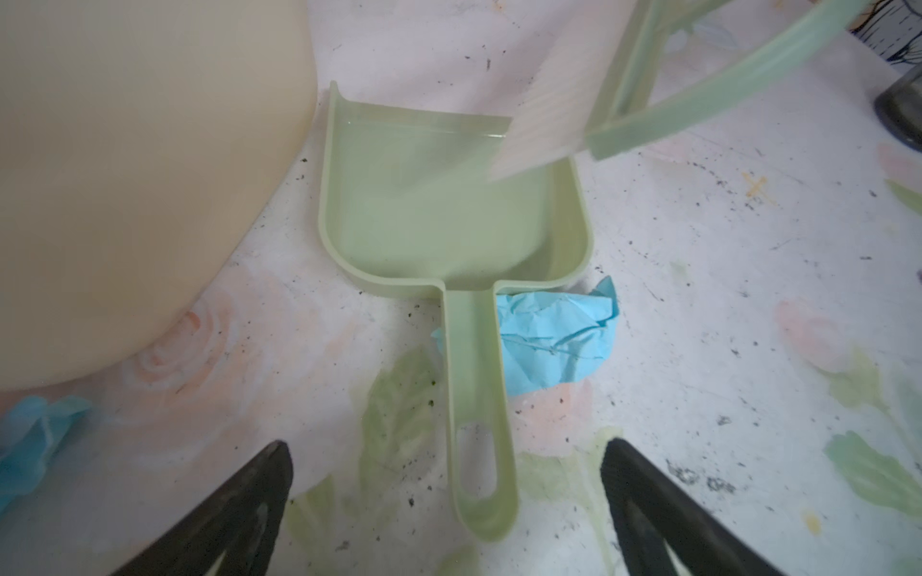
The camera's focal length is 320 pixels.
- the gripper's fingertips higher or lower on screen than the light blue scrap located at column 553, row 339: lower
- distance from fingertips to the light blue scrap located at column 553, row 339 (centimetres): 6.6
